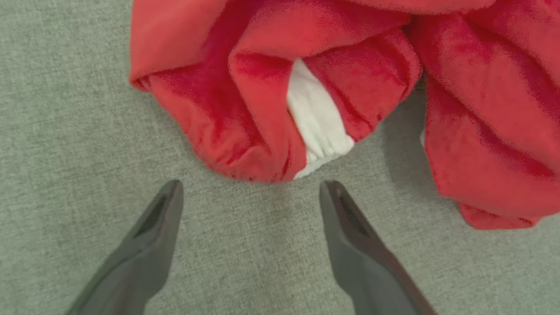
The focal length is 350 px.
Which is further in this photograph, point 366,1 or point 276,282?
point 276,282

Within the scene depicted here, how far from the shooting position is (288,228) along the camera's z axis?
0.13 m

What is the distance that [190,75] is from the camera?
10.3 cm

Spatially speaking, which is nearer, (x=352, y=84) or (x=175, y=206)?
(x=175, y=206)

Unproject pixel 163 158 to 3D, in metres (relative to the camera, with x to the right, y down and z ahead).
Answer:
(-0.041, 0.000, 0.120)

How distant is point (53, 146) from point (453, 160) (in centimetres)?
13.7

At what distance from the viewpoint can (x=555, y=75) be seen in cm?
10.5

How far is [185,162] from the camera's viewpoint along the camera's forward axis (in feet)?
0.40

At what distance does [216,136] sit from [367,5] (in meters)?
0.06

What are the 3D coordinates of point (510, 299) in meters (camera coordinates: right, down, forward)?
(0.097, 0.061, 0.154)

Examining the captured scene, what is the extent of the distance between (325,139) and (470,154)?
51 mm

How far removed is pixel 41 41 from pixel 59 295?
0.09m

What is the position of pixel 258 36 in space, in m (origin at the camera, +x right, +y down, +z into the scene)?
(-0.006, -0.031, 0.088)

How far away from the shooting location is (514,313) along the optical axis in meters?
0.15

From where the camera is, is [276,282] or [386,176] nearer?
[276,282]

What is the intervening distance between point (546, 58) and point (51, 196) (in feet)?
0.52

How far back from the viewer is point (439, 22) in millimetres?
115

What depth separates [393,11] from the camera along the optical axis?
0.11 m

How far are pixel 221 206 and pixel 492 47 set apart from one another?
0.334ft

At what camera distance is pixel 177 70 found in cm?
10.1

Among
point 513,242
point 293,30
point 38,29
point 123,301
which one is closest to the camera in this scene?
point 123,301

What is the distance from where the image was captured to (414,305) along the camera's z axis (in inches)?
2.58

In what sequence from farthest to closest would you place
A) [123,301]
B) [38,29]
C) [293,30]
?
[38,29] → [293,30] → [123,301]
